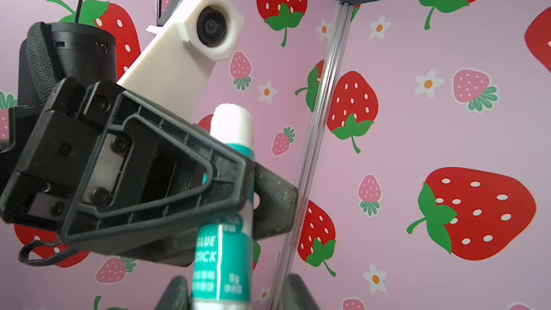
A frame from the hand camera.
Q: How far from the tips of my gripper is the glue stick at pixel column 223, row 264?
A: About 0.014 m.
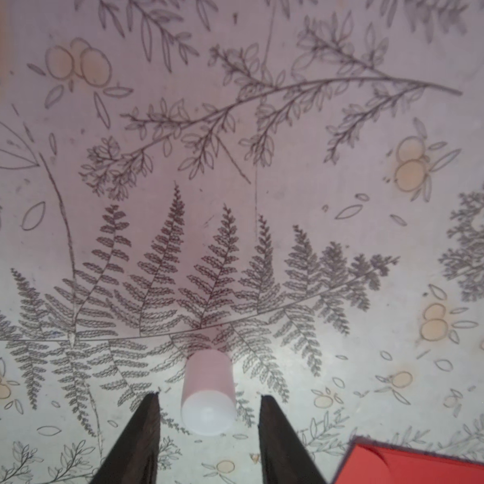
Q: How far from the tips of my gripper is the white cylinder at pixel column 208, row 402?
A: About 0.003 m.
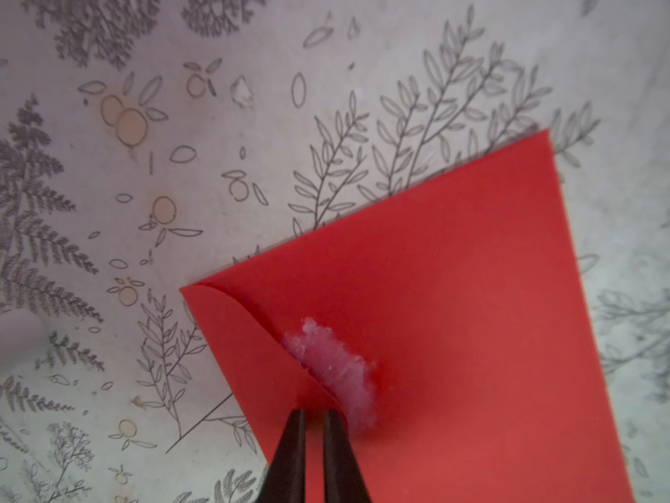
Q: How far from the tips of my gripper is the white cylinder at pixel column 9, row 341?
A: About 0.110 m.
